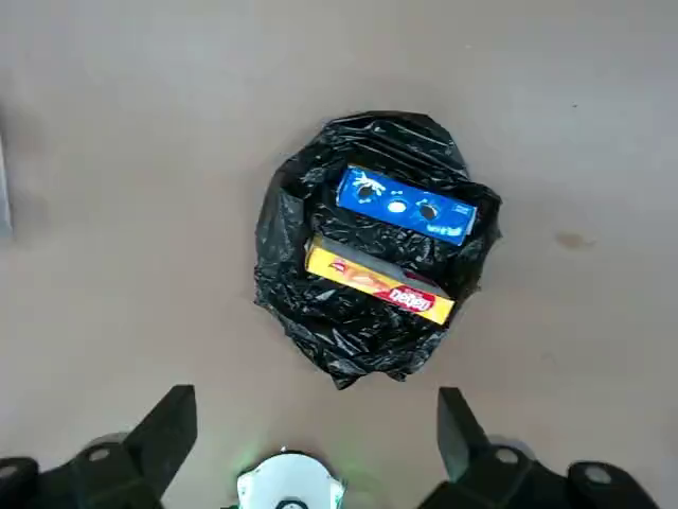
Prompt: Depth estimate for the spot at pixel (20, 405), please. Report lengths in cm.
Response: That's 66 cm.

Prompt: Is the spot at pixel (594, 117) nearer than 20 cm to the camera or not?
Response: no

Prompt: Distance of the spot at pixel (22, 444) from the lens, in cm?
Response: 69 cm from the camera.

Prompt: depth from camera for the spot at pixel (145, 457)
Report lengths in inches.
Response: About 4 in.

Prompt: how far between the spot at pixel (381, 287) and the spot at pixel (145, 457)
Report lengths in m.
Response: Best guess: 0.43 m.

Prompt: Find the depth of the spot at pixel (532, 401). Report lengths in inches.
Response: Approximately 28 in.

